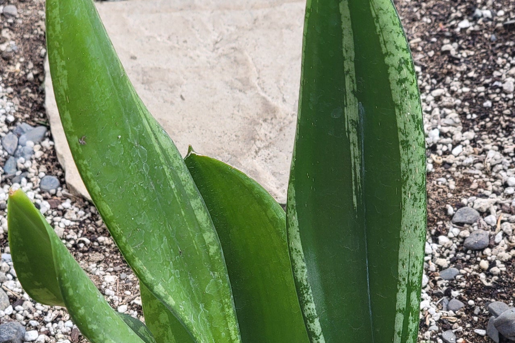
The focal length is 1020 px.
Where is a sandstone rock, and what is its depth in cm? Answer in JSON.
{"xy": [212, 75], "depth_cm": 93.1}
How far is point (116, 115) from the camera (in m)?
0.428
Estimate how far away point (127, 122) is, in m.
0.432
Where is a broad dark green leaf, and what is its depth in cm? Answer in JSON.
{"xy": [262, 296], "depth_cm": 48.6}
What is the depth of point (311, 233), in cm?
45.1
